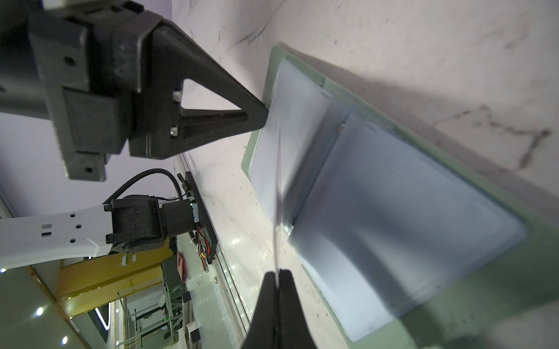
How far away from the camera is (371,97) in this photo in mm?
85

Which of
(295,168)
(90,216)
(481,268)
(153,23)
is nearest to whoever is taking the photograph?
(481,268)

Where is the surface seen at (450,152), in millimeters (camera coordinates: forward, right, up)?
(66, 59, 6)

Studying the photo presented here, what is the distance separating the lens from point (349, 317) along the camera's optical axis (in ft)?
0.36

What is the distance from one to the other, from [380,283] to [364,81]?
0.286 feet

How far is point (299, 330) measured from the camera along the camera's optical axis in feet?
0.20

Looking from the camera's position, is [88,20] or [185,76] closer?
[88,20]

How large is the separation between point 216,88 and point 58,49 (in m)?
0.07

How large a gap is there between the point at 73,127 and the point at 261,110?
10.0 centimetres

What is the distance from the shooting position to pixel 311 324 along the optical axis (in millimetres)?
147

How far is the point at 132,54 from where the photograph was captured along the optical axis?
0.08 m

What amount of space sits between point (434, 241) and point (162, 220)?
388mm

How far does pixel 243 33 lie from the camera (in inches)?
6.81

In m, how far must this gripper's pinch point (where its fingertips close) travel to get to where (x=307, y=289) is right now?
0.06

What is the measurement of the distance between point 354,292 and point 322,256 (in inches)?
0.91

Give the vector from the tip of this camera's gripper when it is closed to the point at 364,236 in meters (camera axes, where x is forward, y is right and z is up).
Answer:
(0.000, 0.042, 0.021)

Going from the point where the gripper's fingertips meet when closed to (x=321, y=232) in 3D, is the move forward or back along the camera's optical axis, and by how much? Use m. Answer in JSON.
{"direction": "forward", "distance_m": 0.023}

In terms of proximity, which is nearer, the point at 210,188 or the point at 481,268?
the point at 481,268

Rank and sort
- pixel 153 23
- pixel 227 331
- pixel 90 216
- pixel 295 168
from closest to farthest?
pixel 153 23
pixel 295 168
pixel 90 216
pixel 227 331

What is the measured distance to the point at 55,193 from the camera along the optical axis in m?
0.54

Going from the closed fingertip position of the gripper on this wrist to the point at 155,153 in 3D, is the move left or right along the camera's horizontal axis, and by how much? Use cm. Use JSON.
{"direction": "left", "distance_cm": 7.4}

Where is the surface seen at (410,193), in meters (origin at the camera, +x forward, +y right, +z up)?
(0.075, 0.052, -0.008)

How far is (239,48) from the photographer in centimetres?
18.2

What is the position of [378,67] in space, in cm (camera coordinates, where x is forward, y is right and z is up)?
(8.1, 4.3, 4.0)

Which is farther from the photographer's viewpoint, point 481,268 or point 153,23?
point 153,23

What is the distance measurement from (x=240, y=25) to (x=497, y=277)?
0.22 meters

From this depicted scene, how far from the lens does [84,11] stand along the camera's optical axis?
0.07 meters
